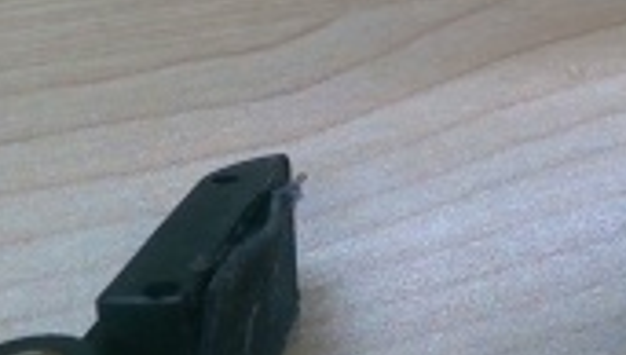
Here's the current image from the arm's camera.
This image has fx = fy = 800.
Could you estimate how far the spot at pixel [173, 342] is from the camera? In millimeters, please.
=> Roughly 69 mm
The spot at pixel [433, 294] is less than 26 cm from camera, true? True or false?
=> True
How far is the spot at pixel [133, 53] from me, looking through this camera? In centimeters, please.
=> Roughly 13.7 cm
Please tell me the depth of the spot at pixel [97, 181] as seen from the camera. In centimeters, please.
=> Roughly 12.5 cm
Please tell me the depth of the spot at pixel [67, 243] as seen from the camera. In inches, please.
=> Roughly 4.7 in
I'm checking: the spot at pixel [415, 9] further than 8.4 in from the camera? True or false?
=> False
